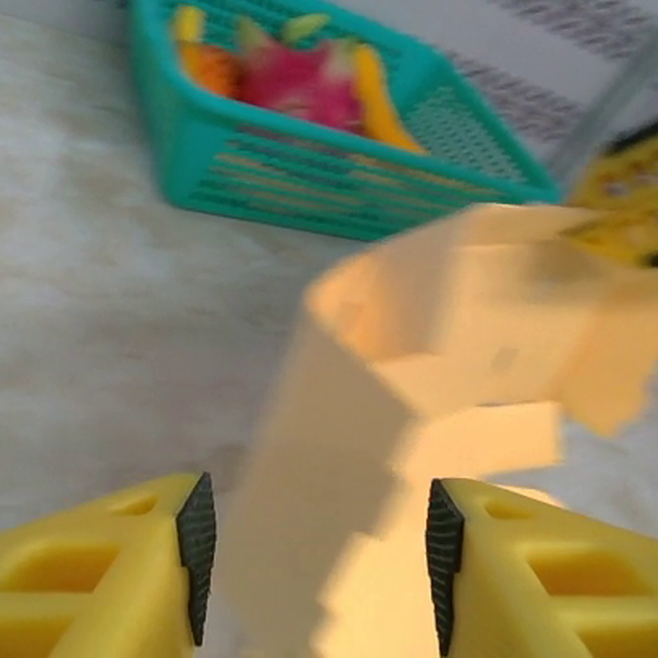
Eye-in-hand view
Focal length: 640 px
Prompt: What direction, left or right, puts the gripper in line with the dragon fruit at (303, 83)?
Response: Left

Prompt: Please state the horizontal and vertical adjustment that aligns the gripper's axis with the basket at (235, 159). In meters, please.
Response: 0.055 m to the left, 0.041 m down

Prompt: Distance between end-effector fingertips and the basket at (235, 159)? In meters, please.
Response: 0.337 m

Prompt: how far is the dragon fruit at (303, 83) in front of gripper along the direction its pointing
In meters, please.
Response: 0.417 m

